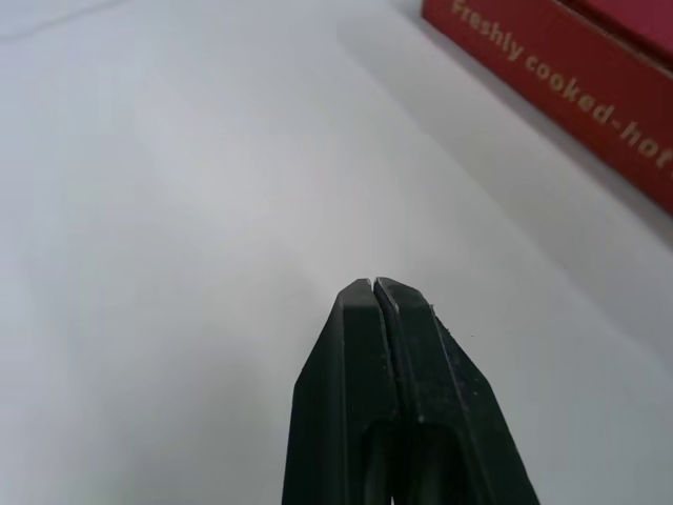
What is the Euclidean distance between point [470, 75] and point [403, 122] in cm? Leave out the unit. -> 4.8
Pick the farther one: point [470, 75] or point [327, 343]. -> point [470, 75]
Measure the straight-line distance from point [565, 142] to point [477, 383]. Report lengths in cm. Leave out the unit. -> 16.4
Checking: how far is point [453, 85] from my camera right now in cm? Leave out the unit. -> 19.6
